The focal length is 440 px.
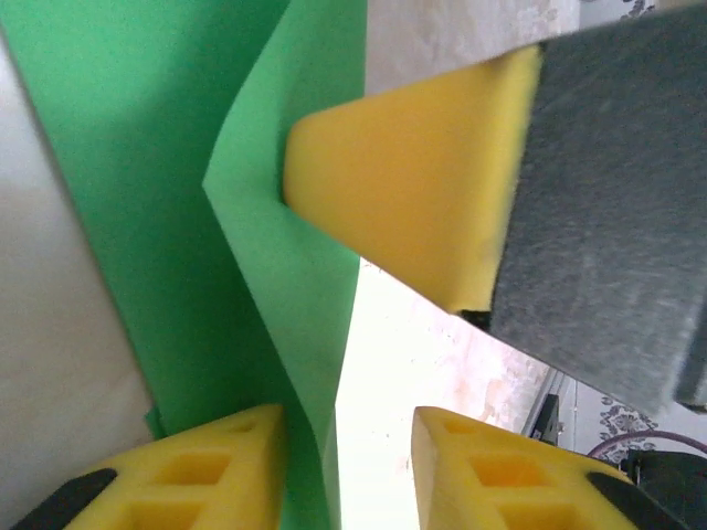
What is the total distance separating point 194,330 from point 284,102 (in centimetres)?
4.6

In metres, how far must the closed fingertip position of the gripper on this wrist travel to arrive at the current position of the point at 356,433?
0.050

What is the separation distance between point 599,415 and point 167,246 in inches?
28.43

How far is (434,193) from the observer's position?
57 mm

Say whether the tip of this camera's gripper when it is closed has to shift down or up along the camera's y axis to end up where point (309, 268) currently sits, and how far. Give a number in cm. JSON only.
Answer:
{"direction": "up", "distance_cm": 3.4}

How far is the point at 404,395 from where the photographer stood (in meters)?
0.169

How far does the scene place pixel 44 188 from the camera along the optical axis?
64 mm

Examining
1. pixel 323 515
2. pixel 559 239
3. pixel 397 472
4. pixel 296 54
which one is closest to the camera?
pixel 559 239

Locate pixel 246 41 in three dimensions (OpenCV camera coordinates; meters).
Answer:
(-0.021, -0.047, 0.090)

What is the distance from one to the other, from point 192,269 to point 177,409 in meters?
0.027

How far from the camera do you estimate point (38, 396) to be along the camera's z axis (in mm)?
65

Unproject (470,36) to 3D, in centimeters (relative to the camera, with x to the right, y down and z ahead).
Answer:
(5.8, -10.9, 20.3)

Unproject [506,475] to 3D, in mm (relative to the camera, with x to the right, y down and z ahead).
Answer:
(27, 35, 74)

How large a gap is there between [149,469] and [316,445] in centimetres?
3.9

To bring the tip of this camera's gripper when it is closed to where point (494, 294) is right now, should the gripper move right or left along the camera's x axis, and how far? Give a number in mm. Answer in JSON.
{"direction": "right", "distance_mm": 19}

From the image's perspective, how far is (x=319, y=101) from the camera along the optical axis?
3.28 inches

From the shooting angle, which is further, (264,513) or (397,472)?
(397,472)

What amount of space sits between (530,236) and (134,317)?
0.214 ft

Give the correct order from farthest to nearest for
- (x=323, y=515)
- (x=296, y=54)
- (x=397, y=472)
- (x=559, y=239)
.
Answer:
(x=397, y=472), (x=323, y=515), (x=296, y=54), (x=559, y=239)

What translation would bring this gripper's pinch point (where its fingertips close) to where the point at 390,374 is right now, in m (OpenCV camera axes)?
(0.015, 0.004, 0.063)

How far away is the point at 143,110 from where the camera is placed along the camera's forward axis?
7.4 cm

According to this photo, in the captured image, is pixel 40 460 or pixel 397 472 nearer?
pixel 40 460

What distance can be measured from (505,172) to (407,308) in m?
0.115

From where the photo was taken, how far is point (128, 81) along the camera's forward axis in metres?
0.072

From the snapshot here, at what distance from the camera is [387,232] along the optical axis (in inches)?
2.42

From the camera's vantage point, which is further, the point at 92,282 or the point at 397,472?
the point at 397,472

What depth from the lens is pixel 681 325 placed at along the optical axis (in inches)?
2.29
